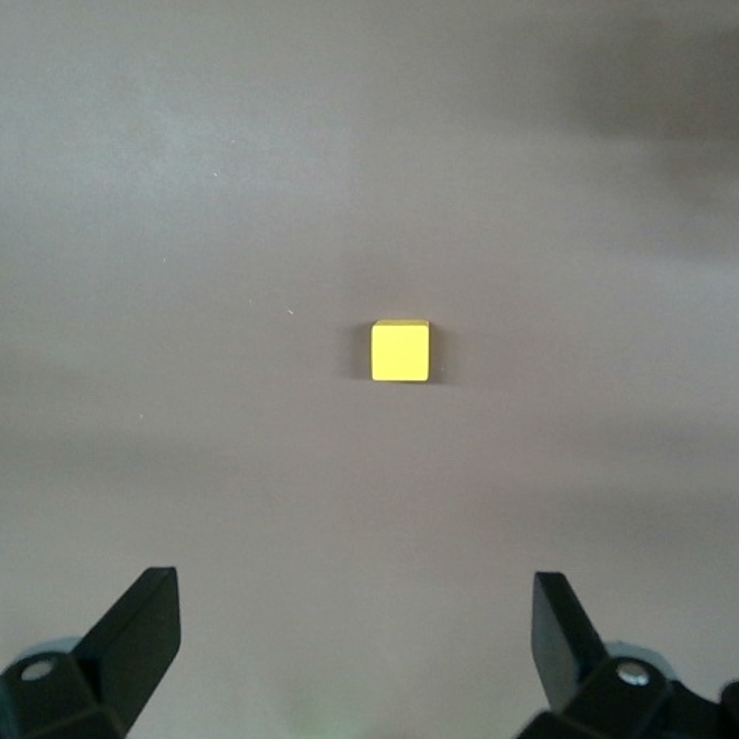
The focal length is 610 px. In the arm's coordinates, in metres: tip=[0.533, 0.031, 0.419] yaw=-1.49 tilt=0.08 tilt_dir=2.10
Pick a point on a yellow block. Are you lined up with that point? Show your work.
Yellow block: pixel (399, 342)
Where the gripper would land: (415, 371)
Offset right in the picture ≈ -0.013 m
Offset up in the picture ≈ 0.026 m
Picture right, in the arm's axes = (cos(yaw), sin(yaw)) = (cos(-1.49), sin(-1.49)) = (0.081, -0.997)
Picture up, in the arm's axes = (-sin(yaw), cos(yaw)) = (0.997, 0.081)
Move = offset right * picture right + offset up * picture up = -0.013 * (0.081, -0.997) + 0.026 * (0.997, 0.081) = (0.025, 0.015) m
Target = tip + move = (0.533, 0.031) + (0.025, 0.015) = (0.558, 0.046) m
Length of the move = sqrt(0.025^2 + 0.015^2) = 0.029 m
Lined up (within 0.02 m)? 0.029 >= 0.02, so no
